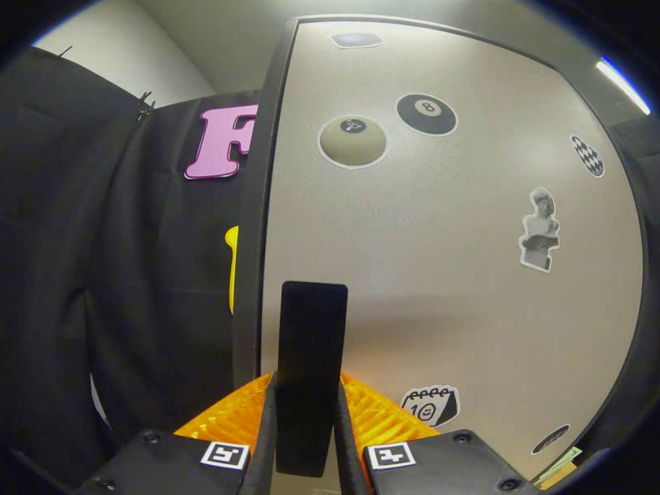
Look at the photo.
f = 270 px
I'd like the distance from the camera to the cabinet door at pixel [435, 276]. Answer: About 14.4 centimeters.
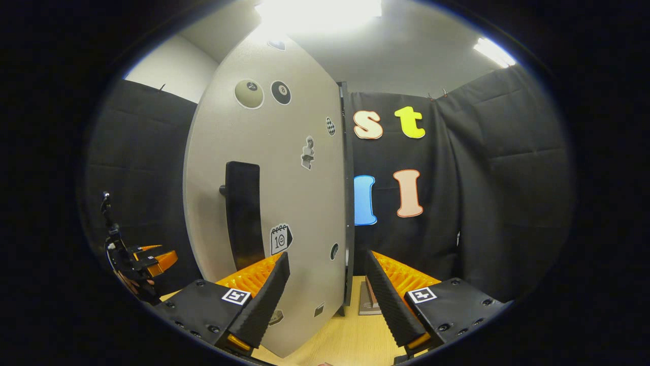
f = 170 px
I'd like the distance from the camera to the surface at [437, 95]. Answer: About 85.4 centimeters.
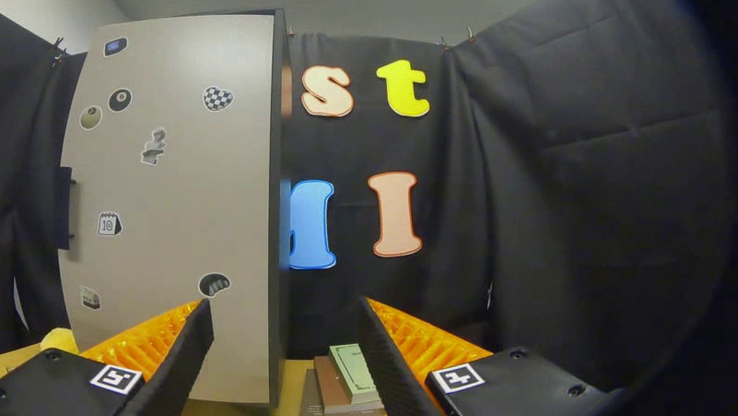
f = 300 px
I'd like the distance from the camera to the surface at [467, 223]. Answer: About 98.0 centimeters.
